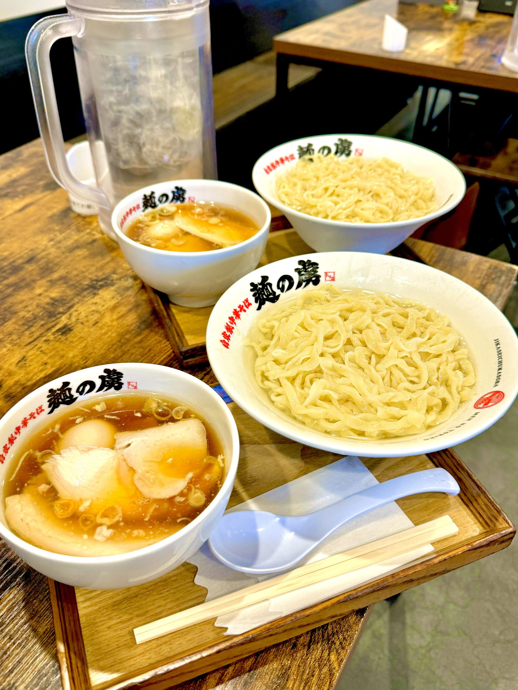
the disposable chopsticks est. width: 11 mm
farther object (the white paper napkin | the bowl of noodles at (358,188)): the bowl of noodles
the white plastic spoon length: 154 mm
the bowl of noodles at (358,188) longest dimension: 203 mm
the disposable chopsticks real-world length: 204 mm
the disposable chopsticks camera range: 407 mm
